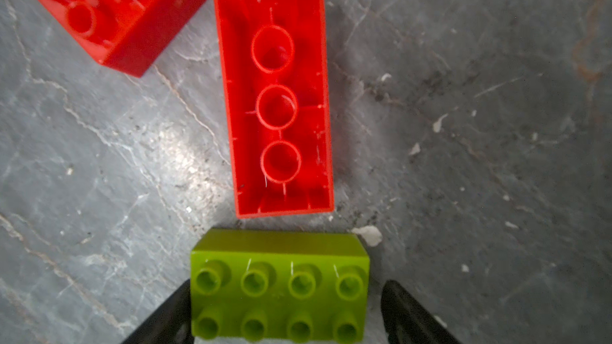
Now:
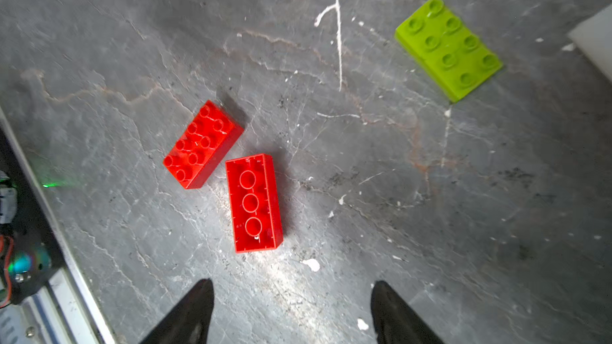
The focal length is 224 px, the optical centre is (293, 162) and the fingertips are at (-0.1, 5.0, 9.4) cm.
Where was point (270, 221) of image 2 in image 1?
[325, 153]
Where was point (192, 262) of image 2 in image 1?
[126, 230]
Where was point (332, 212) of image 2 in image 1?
[418, 145]
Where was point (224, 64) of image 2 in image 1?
out of view
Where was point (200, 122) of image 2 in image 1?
out of view
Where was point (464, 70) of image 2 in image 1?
out of view
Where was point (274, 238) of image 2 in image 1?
[329, 189]
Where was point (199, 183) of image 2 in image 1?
[137, 65]
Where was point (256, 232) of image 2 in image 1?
[287, 174]
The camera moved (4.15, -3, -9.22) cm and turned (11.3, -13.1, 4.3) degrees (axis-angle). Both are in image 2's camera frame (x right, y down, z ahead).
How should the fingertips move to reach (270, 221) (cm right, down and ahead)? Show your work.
Same point in image 1: (325, 153)
Lens distortion: small
Corrected for the turn = (325, 153) rotated by (-11.3, 13.1, -4.3) degrees = (382, 194)
Parallax in x = 382 - 270 = 112 px
Pixels from centre = 382 - 293 = 89 px
Depth = (focal length * move right - pixels from centre * move ahead) / parallax = (224 * 4.15 - 89 * (-9.22)) / 112 = (929.6 - (-820.58)) / 112 = 1750.18 / 112 = 15.6 cm
Right of the camera ≈ -1.6 cm
Down from the camera ≈ 3.9 cm
Offset = (right, down, depth) - fingertips = (-1.6, 3.9, 15.6) - (-0.1, 5.0, 9.4) = (-1.5, -1.1, 6.2) cm
Is that point where the fingertips would close? no
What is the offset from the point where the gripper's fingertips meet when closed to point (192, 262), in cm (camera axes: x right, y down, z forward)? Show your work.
Same point in image 1: (126, 230)
Lens distortion: small, but non-square pixels can throw off triangulation
Depth by eye ≈ 19.4 cm
Right of the camera ≈ -8.7 cm
Down from the camera ≈ 8.2 cm
Offset = (right, down, depth) - fingertips = (-8.7, 8.2, 19.4) - (-0.1, 5.0, 9.4) = (-8.6, 3.2, 10.0) cm
Is that point where the fingertips would close? no
